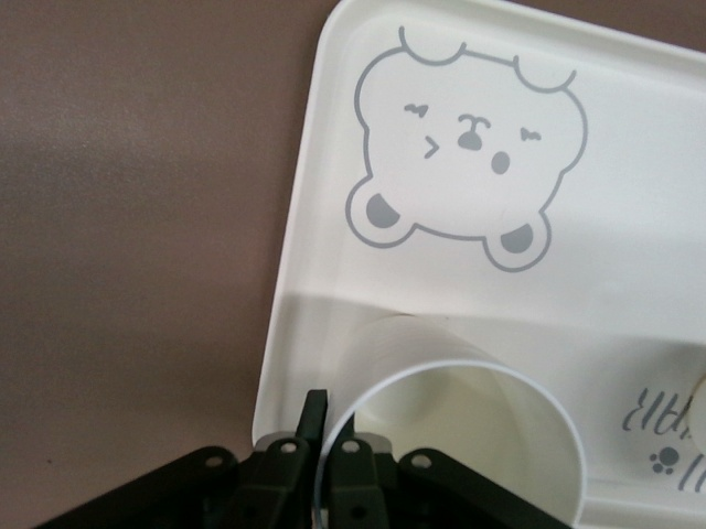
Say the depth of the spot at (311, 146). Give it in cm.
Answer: 17.5 centimetres
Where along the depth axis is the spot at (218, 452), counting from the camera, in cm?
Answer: 11.3 centimetres
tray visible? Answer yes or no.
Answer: yes
